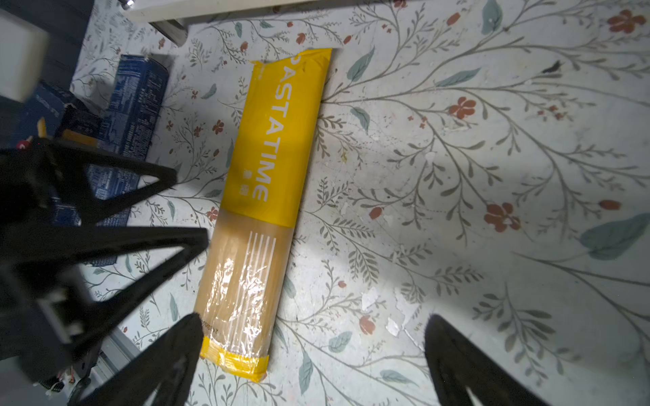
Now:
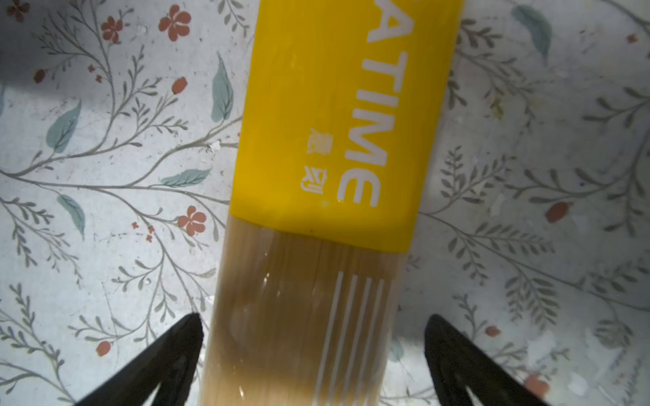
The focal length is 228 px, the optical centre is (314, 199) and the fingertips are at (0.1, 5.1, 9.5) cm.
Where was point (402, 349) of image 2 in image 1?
[295, 291]
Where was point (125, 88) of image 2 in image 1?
[197, 154]
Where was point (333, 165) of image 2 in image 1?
[251, 183]
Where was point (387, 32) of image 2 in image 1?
[273, 130]
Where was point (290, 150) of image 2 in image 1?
[235, 178]
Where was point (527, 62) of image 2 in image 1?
[358, 133]
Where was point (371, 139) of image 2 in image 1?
[265, 172]
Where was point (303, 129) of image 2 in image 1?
[242, 169]
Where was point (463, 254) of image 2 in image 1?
[327, 236]
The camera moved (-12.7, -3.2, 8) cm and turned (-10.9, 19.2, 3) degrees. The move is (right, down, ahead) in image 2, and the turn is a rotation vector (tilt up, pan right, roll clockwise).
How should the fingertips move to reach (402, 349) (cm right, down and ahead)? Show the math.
In image 1: (295, 291)
Lens distortion: small
Corrected for the turn = (295, 291) rotated by (10.9, -19.2, -3) degrees = (220, 252)
Parallax in x = 220 − 402 = -182 px
Pixels from centre = 220 − 314 = -94 px
Depth = (focal length × move right − pixels from centre × move ahead) / parallax = (228 × (-12.7) − (-94) × 8) / (-182) = (-2895.6 − (-752)) / (-182) = -2143.6 / (-182) = 11.8 cm
Right of the camera ≈ 4.6 cm
Down from the camera ≈ 7.3 cm
Offset = (right, down, depth) − fingertips = (4.6, 7.3, 11.8) − (0.1, 5.1, 9.5) = (4.5, 2.2, 2.3) cm
If I closed now, would that point be between the fingertips? no
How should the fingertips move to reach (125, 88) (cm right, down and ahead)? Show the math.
In image 1: (197, 154)
Lens distortion: small
Corrected for the turn = (197, 154) rotated by (10.9, -19.2, -3) degrees = (56, 96)
Parallax in x = 56 − 125 = -69 px
Pixels from centre = 56 − 314 = -258 px
Depth = (focal length × move right − pixels from centre × move ahead) / parallax = (228 × (-12.7) − (-258) × 8) / (-69) = (-2895.6 − (-2064)) / (-69) = -831.6 / (-69) = 12.1 cm
Right of the camera ≈ -10.0 cm
Down from the camera ≈ -5.5 cm
Offset = (right, down, depth) − fingertips = (-10.0, -5.5, 12.1) − (0.1, 5.1, 9.5) = (-10.1, -10.6, 2.6) cm
If I closed now, would that point be between the fingertips? no
